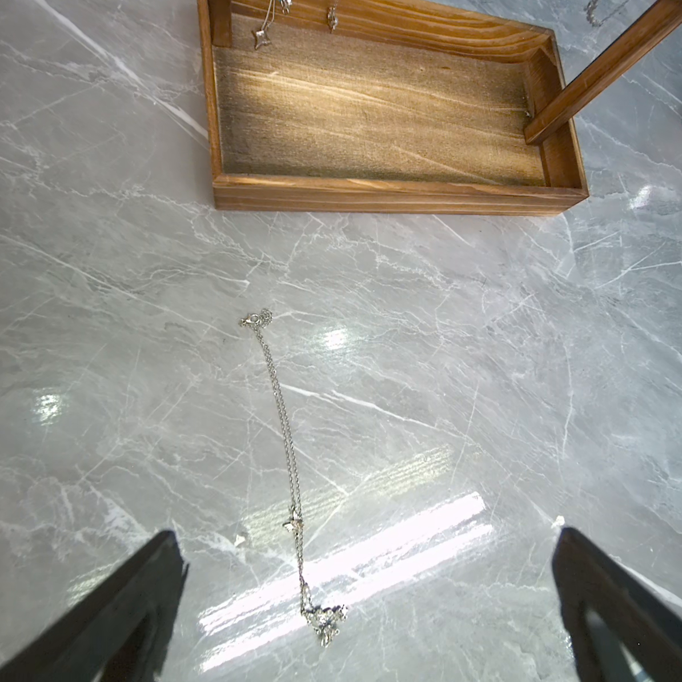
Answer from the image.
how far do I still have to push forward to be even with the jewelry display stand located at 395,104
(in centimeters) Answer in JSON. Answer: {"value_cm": 30.3}
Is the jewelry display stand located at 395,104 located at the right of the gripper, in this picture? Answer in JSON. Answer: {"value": true}
